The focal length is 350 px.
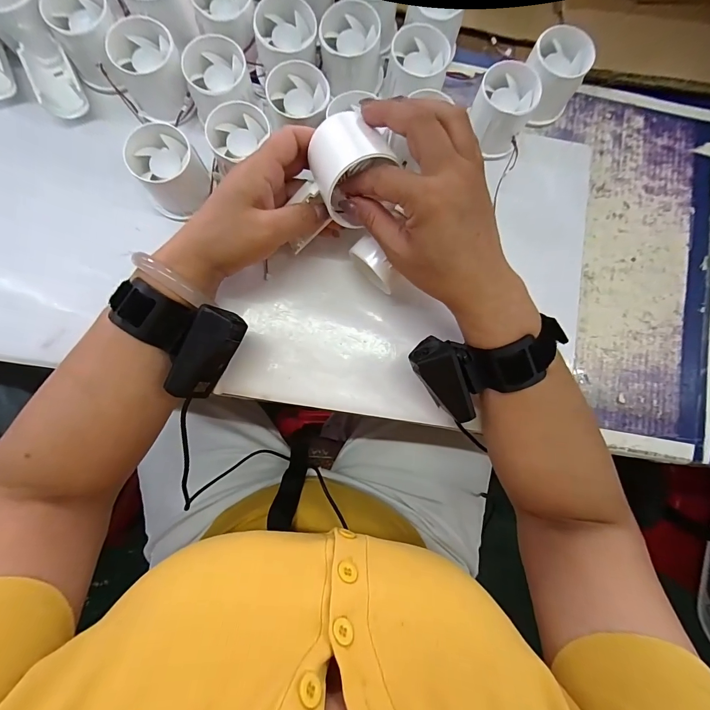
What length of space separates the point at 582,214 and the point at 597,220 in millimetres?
15

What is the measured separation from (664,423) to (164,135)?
1.651 feet

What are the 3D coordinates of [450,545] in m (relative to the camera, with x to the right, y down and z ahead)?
(0.117, 0.232, 0.426)

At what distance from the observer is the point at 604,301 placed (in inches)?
13.06

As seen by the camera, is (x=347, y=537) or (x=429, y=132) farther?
(x=347, y=537)

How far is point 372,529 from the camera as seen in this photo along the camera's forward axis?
36.4cm

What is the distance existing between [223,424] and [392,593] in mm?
318

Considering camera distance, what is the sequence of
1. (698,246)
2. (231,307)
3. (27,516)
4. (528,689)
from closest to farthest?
(528,689) → (27,516) → (231,307) → (698,246)

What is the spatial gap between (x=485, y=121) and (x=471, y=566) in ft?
1.624

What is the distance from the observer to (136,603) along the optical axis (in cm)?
19.4

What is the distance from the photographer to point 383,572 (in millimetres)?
222

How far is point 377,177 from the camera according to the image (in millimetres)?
226

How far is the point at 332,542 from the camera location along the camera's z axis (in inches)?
9.22

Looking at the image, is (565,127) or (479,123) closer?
(479,123)

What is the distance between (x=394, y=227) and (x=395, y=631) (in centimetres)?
24.6

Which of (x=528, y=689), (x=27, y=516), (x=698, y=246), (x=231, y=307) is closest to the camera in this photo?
(x=528, y=689)

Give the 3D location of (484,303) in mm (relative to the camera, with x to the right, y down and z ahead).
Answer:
(84, -33, 227)

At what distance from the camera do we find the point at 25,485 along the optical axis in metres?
0.229

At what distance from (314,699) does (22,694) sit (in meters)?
0.123

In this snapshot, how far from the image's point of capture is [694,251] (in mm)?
341

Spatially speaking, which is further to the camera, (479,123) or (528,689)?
(479,123)

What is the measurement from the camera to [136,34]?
0.287m

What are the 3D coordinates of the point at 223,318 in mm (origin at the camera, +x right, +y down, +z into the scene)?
(-91, -25, 240)
